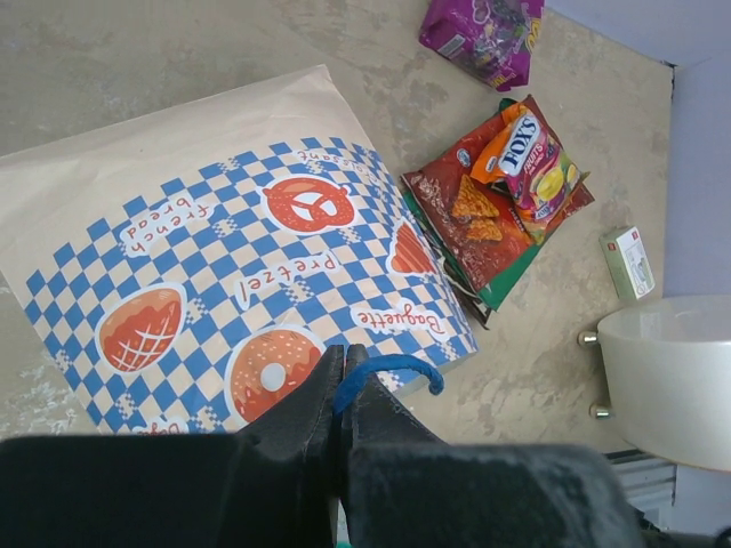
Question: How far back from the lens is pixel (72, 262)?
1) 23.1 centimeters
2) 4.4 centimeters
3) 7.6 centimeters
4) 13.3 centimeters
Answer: 1

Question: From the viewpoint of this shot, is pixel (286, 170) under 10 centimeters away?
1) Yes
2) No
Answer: 2

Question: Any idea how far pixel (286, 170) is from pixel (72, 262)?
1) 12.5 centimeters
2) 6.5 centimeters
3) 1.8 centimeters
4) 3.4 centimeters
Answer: 1

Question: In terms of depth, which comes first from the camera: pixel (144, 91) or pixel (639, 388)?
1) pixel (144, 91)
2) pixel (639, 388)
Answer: 1

